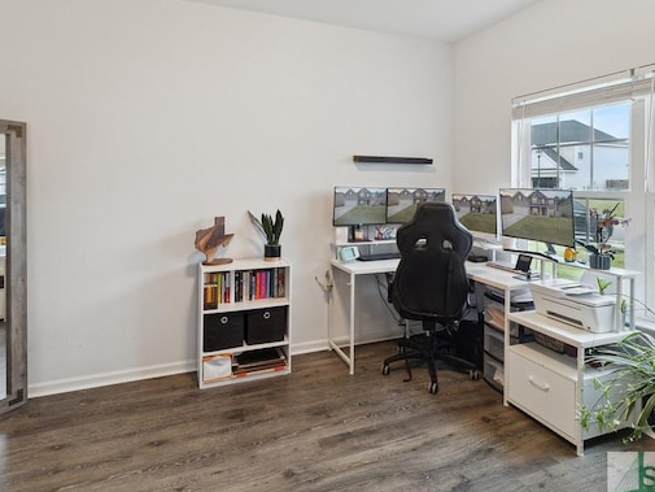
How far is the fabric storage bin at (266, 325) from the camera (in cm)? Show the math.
Edges: (244, 325), (288, 325)
Physical span ≈ 31.2 cm
Apparent span = 288 − 244 = 44 px
Focal length ≈ 400 px
Depth = focal length × physical span ÷ apparent span = 400 × 31.2 ÷ 44 = 283.6 cm
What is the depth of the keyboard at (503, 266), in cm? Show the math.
Edges: (486, 263), (524, 272)
Physical span ≈ 29.5 cm
Apparent span = √((524 − 486)² + (272 − 263)²) = 39 px
Depth = focal length × physical span ÷ apparent span = 400 × 29.5 ÷ 39 = 302.6 cm
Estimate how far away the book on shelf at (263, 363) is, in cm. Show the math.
Edges: (232, 365), (287, 359)
Physical span ≈ 40.8 cm
Apparent span = √((287 − 232)² + (365 − 359)²) = 55 px
Depth = focal length × physical span ÷ apparent span = 400 × 40.8 ÷ 55 = 296.7 cm
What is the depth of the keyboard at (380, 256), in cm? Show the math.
Edges: (357, 259), (399, 254)
Physical span ≈ 35.9 cm
Apparent span = √((399 − 357)² + (259 − 254)²) = 42 px
Depth = focal length × physical span ÷ apparent span = 400 × 35.9 ÷ 42 = 341.9 cm
